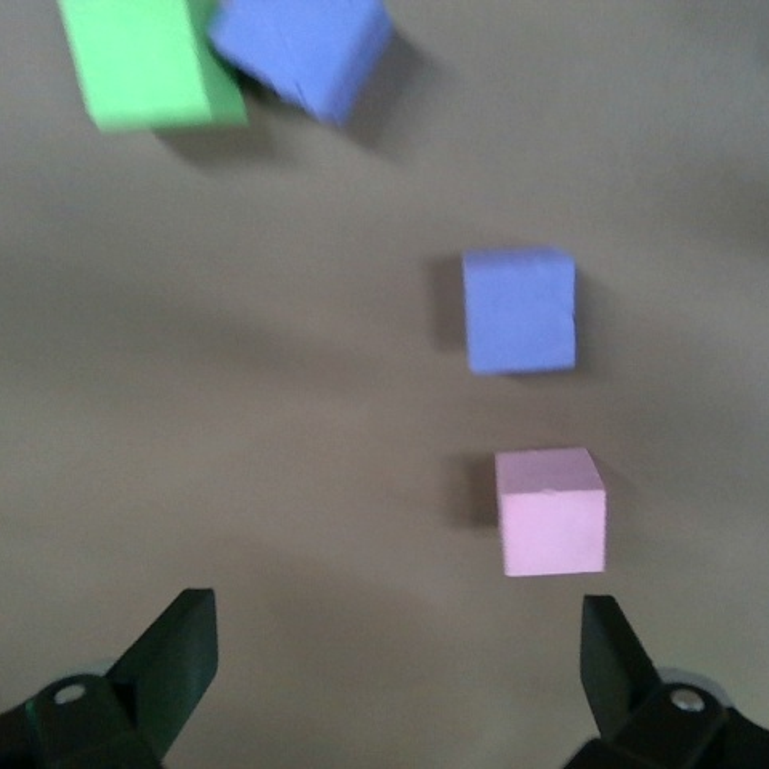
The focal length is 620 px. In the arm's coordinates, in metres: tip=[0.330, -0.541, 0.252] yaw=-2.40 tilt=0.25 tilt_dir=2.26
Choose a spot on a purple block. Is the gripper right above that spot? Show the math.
Purple block: pixel (314, 48)
Where the gripper would land: (426, 356)
Error right in the picture ≈ -0.047 m
Error up in the picture ≈ 0.171 m
Picture right, in the arm's axes = (cos(yaw), sin(yaw)) = (cos(-2.40), sin(-2.40)) = (-0.737, -0.675)
Picture up, in the arm's axes = (-sin(yaw), cos(yaw)) = (0.675, -0.737)
Move = error right × picture right + error up × picture up = -0.047 × (-0.737, -0.675) + 0.171 × (0.675, -0.737) = (0.150, -0.094) m
Target = tip + move = (0.330, -0.541) + (0.150, -0.094) = (0.480, -0.635) m
Distance to move = √(0.150² + (-0.094)²) = 0.177 m
Lined up (within 0.02 m)? 0.177 ≥ 0.02, so no
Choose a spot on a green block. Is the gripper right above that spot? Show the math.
Green block: pixel (151, 72)
Where the gripper would land: (426, 356)
Error right in the picture ≈ -0.127 m
Error up in the picture ≈ 0.163 m
Picture right, in the arm's axes = (cos(yaw), sin(yaw)) = (cos(-2.40), sin(-2.40)) = (-0.737, -0.675)
Picture up, in the arm's axes = (-sin(yaw), cos(yaw)) = (0.675, -0.737)
Move = error right × picture right + error up × picture up = -0.127 × (-0.737, -0.675) + 0.163 × (0.675, -0.737) = (0.204, -0.034) m
Target = tip + move = (0.330, -0.541) + (0.204, -0.034) = (0.534, -0.575) m
Distance to move = √(0.204² + (-0.034)²) = 0.207 m
Lined up (within 0.02 m)? 0.207 ≥ 0.02, so no
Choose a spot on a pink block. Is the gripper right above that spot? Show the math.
Pink block: pixel (550, 489)
Where the gripper would land: (426, 356)
Error right in the picture ≈ 0.074 m
Error up in the picture ≈ -0.066 m
Picture right, in the arm's axes = (cos(yaw), sin(yaw)) = (cos(-2.40), sin(-2.40)) = (-0.737, -0.675)
Picture up, in the arm's axes = (-sin(yaw), cos(yaw)) = (0.675, -0.737)
Move = error right × picture right + error up × picture up = 0.074 × (-0.737, -0.675) + (-0.066) × (0.675, -0.737) = (-0.099, -0.001) m
Target = tip + move = (0.330, -0.541) + (-0.099, -0.001) = (0.231, -0.542) m
Distance to move = √((-0.099)² + (-0.001)²) = 0.099 m
Lined up (within 0.02 m)? 0.099 ≥ 0.02, so no
